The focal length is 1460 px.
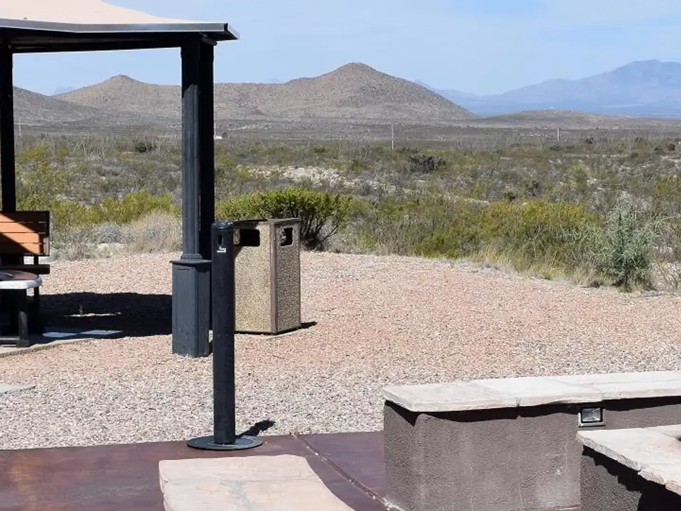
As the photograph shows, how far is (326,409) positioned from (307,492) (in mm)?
4285

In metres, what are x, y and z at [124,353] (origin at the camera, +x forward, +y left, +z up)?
(11.23, 1.68, -0.76)

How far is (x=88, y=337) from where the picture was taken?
12127 millimetres

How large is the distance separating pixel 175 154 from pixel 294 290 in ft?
133

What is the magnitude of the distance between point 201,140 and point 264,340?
5.61ft

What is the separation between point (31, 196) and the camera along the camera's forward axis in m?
24.7

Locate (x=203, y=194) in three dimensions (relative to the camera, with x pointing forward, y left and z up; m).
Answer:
(11.70, 1.10, 0.49)

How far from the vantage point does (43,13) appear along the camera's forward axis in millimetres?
11394

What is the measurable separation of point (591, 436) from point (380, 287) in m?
9.85

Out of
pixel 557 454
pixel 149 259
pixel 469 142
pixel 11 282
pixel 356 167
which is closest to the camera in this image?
pixel 557 454

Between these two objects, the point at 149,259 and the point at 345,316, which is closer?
the point at 345,316

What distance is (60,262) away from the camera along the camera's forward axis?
59.8 feet

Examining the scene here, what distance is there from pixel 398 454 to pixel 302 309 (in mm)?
7187

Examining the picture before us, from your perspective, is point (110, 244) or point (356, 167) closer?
point (110, 244)

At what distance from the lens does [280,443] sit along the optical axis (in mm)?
7683

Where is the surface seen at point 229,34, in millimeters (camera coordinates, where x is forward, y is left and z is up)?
(11601, 880, 1753)

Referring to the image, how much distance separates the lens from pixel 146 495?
6529 millimetres

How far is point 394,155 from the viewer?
2037 inches

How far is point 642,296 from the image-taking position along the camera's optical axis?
49.5ft

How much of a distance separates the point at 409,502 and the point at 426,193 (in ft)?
95.7

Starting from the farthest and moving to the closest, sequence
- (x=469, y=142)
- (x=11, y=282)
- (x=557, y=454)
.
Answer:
(x=469, y=142) > (x=11, y=282) > (x=557, y=454)

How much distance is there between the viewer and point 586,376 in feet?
22.9

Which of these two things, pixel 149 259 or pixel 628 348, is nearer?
pixel 628 348
